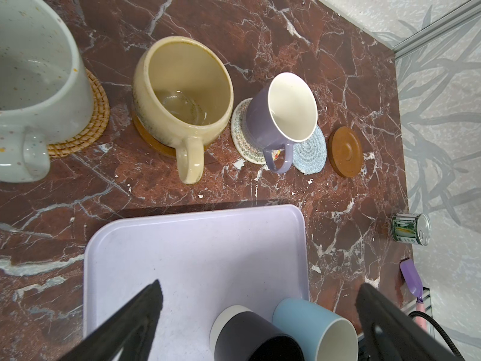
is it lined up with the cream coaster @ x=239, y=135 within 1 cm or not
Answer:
Nope.
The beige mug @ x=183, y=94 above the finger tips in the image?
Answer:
Yep.
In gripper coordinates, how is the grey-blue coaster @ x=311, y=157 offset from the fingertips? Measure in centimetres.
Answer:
11 cm right, 6 cm down, 31 cm forward.
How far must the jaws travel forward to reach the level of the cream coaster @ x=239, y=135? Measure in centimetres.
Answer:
26 cm.
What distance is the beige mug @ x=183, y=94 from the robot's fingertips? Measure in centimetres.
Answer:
26 cm.
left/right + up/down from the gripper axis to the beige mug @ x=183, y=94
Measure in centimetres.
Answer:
10 cm left, 6 cm up.
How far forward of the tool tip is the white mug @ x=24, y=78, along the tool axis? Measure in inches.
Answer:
6 in.
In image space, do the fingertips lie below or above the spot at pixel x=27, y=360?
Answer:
Above.
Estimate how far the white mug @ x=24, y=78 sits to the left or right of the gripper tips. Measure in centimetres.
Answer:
22 cm left.
